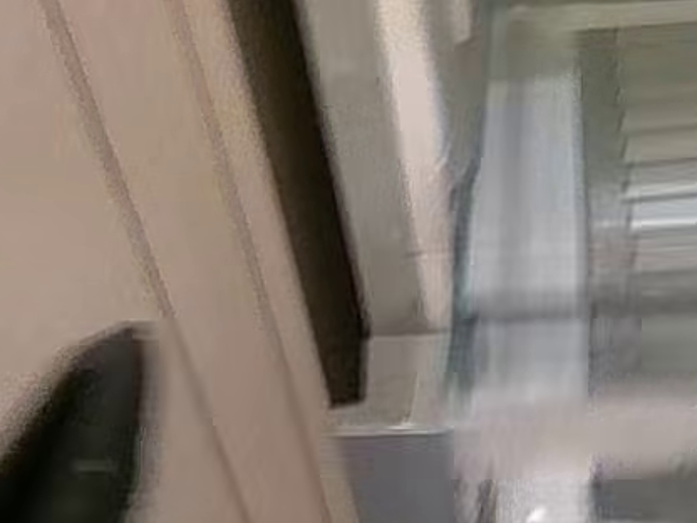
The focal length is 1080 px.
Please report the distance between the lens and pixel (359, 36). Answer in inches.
Around 14.7 inches
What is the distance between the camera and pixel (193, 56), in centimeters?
Around 41.0 centimeters
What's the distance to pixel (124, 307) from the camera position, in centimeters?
Around 48.8 centimeters
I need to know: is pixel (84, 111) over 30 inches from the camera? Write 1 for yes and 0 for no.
0
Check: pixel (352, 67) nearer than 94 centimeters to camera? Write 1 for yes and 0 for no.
1
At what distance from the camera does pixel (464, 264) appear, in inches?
Around 17.2 inches
